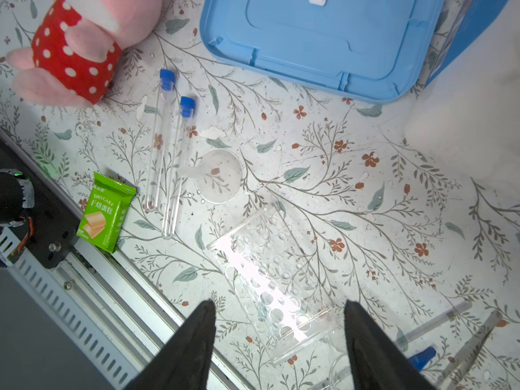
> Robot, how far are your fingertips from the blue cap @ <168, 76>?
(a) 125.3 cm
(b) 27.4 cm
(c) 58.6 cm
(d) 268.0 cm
b
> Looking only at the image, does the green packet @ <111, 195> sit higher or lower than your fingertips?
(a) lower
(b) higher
b
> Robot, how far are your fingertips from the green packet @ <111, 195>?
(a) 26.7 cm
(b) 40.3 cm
a
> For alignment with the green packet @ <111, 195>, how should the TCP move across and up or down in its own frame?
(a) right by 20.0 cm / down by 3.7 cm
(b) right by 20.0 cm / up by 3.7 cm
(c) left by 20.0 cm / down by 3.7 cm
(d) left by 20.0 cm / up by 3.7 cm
c
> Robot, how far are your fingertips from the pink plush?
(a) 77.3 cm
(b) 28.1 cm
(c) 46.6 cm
b
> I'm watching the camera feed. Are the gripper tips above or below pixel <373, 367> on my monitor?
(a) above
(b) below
a
